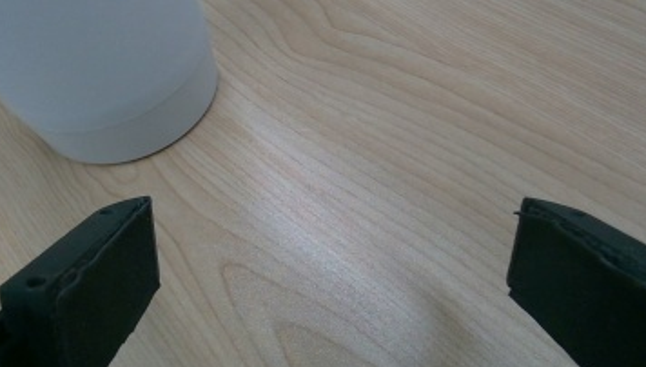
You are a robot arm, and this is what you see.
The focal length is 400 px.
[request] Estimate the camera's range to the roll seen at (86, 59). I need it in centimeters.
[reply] 11.6
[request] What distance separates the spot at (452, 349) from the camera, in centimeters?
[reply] 12.2
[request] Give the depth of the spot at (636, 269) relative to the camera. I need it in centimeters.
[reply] 6.6
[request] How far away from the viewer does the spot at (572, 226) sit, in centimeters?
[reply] 7.8
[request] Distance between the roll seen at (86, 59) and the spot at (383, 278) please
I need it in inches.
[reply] 4.6
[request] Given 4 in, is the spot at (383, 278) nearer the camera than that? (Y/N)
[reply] N
